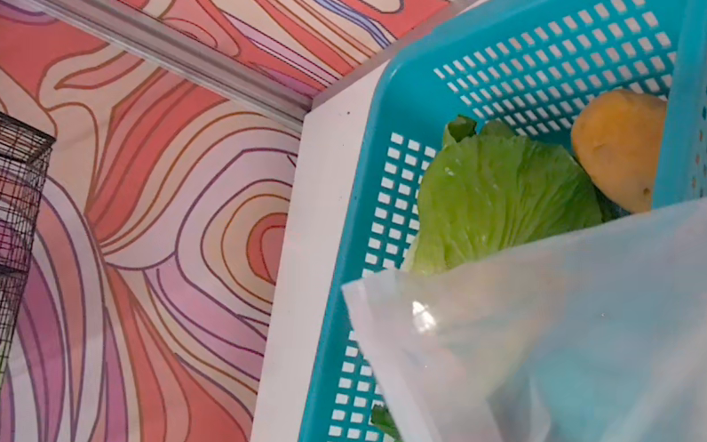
1. Is pixel (705, 36) in front of pixel (586, 46), as seen from the camera?
yes
2. Please compute the straight-line distance between pixel (705, 36) and pixel (64, 55). Round it.
about 29 inches
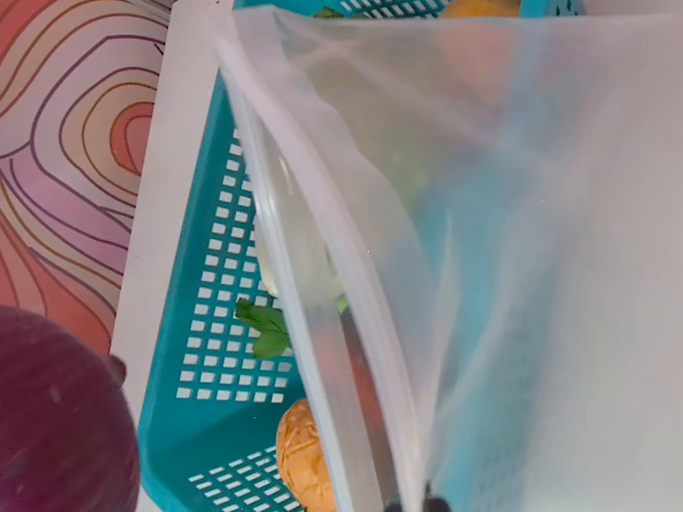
3. Is pixel (40, 387) in front of pixel (235, 300), as seen from the camera?
yes
4. Please compute the straight-line distance between pixel (249, 362) and pixel (184, 237). Round it.
about 4 inches
